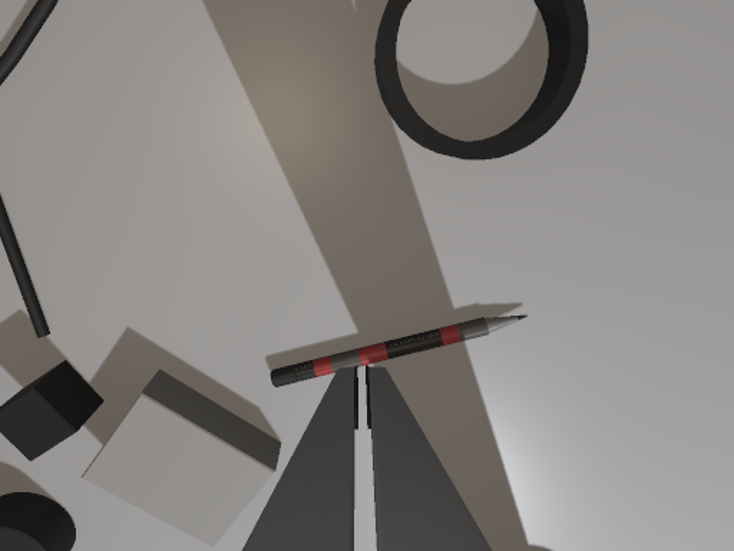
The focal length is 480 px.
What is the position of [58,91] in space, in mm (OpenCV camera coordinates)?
(-145, -86, 228)

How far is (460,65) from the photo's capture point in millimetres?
232

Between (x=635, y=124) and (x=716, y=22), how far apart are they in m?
0.06

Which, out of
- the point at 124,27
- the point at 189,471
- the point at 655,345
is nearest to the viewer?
the point at 124,27

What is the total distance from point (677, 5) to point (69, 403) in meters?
0.36

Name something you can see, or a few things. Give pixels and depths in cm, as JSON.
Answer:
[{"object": "cylinder", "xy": [35, 524], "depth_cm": 27.2}, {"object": "cube", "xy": [48, 411], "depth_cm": 24.0}, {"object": "pen", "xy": [390, 349], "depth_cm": 26.3}, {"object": "box", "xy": [185, 459], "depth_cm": 25.6}]

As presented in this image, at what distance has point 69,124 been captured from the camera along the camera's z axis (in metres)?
0.23

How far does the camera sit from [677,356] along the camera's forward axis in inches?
11.13

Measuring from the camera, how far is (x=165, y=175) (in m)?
0.24

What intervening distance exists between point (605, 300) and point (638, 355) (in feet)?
0.14

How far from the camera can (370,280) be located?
0.26m

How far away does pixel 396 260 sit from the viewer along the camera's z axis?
25.8 cm

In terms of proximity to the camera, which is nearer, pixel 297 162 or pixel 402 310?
pixel 297 162

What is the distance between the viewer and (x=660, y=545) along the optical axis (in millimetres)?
323

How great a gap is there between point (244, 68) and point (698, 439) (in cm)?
33.8

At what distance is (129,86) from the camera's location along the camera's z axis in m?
0.23

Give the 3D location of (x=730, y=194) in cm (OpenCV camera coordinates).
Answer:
(19.2, -4.3, 25.7)

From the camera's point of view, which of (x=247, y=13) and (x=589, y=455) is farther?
(x=589, y=455)
